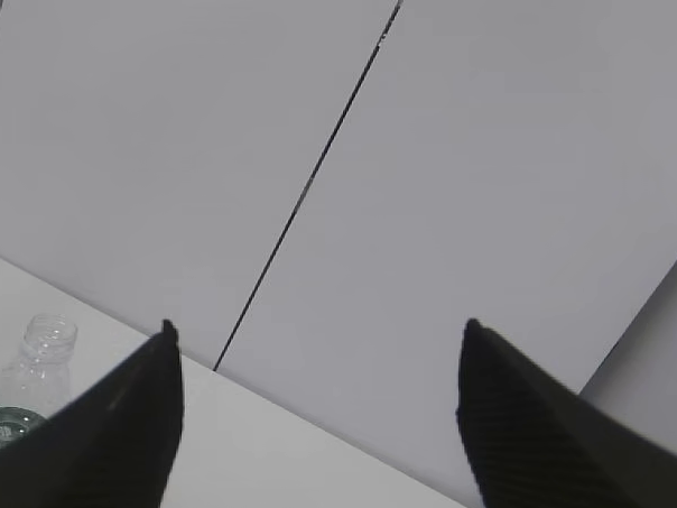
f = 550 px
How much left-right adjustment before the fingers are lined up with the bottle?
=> left: 184 millimeters
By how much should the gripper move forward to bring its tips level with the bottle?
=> 195 millimeters
